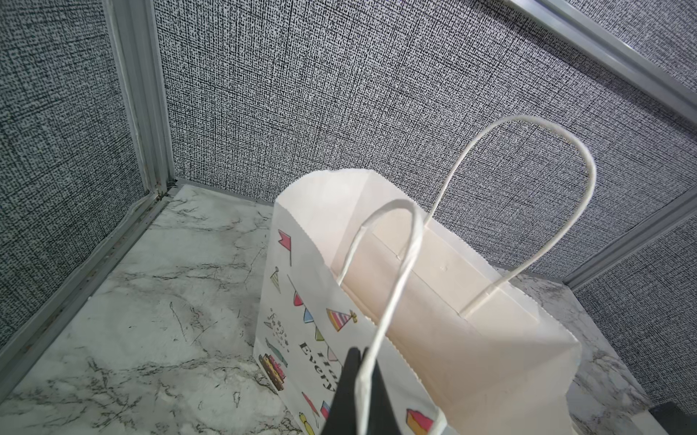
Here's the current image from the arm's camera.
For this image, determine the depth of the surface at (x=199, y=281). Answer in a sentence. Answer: From the lens, the surface at (x=199, y=281) is about 0.361 metres away.
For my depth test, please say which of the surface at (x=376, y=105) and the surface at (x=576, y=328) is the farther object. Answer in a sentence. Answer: In terms of distance to the camera, between the surface at (x=376, y=105) and the surface at (x=576, y=328) the larger belongs to the surface at (x=576, y=328).
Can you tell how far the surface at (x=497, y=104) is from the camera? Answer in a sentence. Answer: The depth at the surface at (x=497, y=104) is 0.436 metres.
